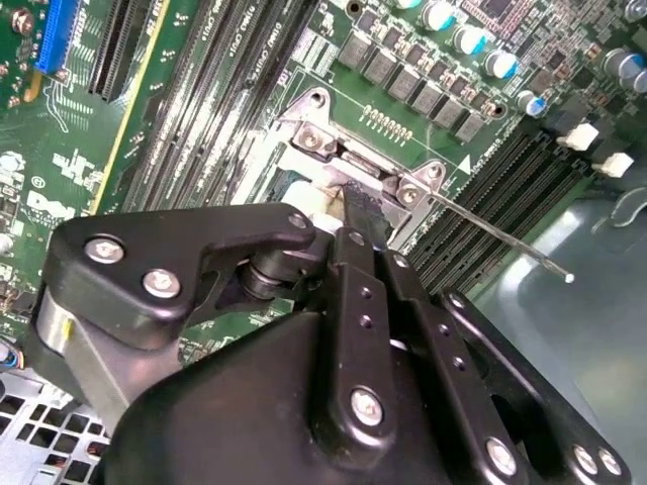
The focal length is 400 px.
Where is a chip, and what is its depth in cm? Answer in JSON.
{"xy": [407, 78], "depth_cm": 13.8}
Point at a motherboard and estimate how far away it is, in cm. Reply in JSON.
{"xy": [145, 105], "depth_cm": 12.7}
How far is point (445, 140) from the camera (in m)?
0.158
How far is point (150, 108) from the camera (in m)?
0.132
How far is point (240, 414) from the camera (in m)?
0.059
